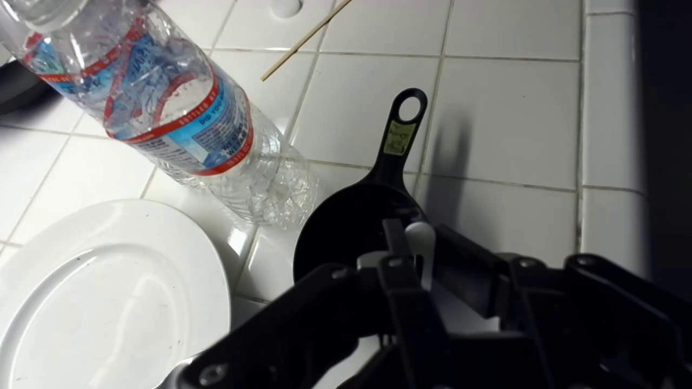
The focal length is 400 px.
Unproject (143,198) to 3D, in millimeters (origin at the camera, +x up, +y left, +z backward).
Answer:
(-1, 172, -333)

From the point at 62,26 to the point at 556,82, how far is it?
0.987 feet

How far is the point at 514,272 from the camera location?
0.367 feet

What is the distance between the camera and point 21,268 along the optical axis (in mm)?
300

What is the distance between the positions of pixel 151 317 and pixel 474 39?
33.0 centimetres

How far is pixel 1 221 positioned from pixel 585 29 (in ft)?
1.70

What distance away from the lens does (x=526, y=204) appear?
0.26 m

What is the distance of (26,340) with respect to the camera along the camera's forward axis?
0.943ft

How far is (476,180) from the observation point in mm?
277

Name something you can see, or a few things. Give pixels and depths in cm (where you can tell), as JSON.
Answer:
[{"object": "white plate", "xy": [119, 313], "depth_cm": 28.3}, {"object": "clear bottle", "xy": [194, 127]}, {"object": "labelled black cup", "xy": [338, 233], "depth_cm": 26.4}]

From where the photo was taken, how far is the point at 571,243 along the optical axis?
0.806 feet

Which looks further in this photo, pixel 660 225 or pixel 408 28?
pixel 408 28

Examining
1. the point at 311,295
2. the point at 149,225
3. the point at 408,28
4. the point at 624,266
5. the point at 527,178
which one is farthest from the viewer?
the point at 408,28

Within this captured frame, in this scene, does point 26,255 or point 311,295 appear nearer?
point 311,295

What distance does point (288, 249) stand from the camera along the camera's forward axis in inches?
11.21

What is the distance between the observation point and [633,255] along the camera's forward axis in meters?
0.23

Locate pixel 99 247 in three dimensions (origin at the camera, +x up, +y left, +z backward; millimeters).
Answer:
(-38, 189, -301)

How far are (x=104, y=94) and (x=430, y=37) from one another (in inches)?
10.60
